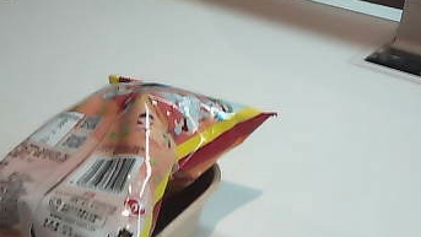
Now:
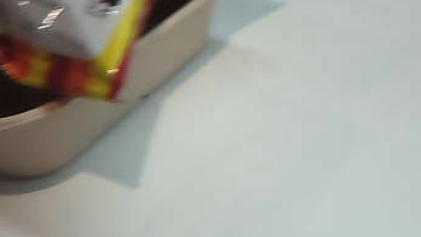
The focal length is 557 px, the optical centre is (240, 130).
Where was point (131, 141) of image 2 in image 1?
out of view
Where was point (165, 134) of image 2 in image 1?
out of view
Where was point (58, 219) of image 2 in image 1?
out of view
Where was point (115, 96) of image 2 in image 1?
out of view
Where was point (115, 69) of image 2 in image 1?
out of view
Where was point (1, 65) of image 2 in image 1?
out of view
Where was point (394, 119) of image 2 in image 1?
out of view
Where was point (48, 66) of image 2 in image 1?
out of view
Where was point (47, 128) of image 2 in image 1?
out of view
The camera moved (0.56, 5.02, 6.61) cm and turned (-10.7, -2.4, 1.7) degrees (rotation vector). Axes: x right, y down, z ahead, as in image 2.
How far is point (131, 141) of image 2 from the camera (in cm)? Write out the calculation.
Match in image 1: out of view, so can't triangulate
Depth ≈ 28.1 cm
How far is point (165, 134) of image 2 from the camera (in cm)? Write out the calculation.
Match in image 1: out of view, so can't triangulate
Depth ≈ 28.3 cm
